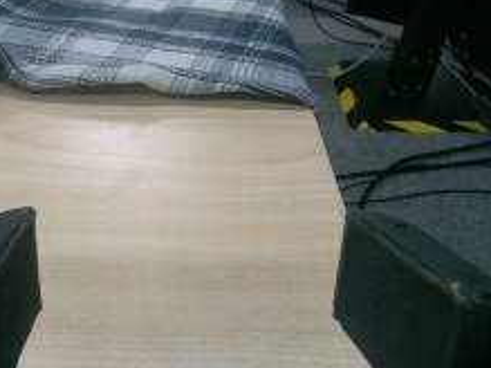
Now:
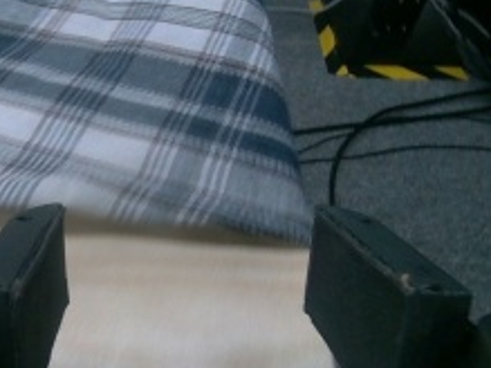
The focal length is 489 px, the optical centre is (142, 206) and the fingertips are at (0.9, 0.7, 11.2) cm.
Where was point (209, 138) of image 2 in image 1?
[238, 53]
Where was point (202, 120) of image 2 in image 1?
[233, 44]
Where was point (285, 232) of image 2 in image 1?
[293, 94]
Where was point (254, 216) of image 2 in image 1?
[270, 86]
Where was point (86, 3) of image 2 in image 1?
out of view
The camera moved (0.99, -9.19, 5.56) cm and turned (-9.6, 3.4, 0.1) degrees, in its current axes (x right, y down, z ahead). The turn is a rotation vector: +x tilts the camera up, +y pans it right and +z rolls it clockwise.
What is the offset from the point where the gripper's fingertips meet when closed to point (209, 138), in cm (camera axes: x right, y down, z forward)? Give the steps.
Same point in image 1: (238, 53)
Lens distortion: small
With the camera's turn undone = (238, 53) rotated by (9.6, -3.4, -0.1) degrees = (213, -41)
Shift in y = -41 - 138 = -179 px
Pixels from centre = -41 - 206 = -247 px
Depth = (focal length · move down - pixels from centre · move ahead) / shift = (489 · (-9.19) - (-247) · 5.56) / (-179) = (-4493.91 - (-1373.32)) / (-179) = -3120.59 / (-179) = 17.4 cm
Right of the camera = (x - centre x) · depth / focal length = (209 - 142) · 17.4 / 489 = 2.4 cm
Down from the camera = (y - centre y) · depth / focal length = (138 - 206) · 17.4 / 489 = -2.4 cm
From the fingertips = (right, down, depth) - fingertips = (2.4, -2.4, 17.4) - (0.9, 0.7, 11.2) = (1.5, -3.1, 6.2) cm
Would the fingertips close on that exact spot? no
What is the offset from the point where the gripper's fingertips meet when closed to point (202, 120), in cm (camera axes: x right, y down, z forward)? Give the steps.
Same point in image 1: (233, 44)
Lens distortion: small
With the camera's turn undone = (233, 44) rotated by (9.6, -3.4, -0.1) degrees = (208, -51)
Shift in y = -51 - 120 = -171 px
Pixels from centre = -51 - 206 = -257 px
Depth = (focal length · move down - pixels from centre · move ahead) / shift = (489 · (-9.19) - (-257) · 5.56) / (-171) = (-4493.91 - (-1428.92)) / (-171) = -3064.99 / (-171) = 17.9 cm
Right of the camera = (x - centre x) · depth / focal length = (202 - 142) · 17.9 / 489 = 2.2 cm
Down from the camera = (y - centre y) · depth / focal length = (120 - 206) · 17.9 / 489 = -3.1 cm
From the fingertips = (right, down, depth) - fingertips = (2.2, -3.1, 17.9) - (0.9, 0.7, 11.2) = (1.3, -3.8, 6.7) cm
Would the fingertips close on that exact spot? no
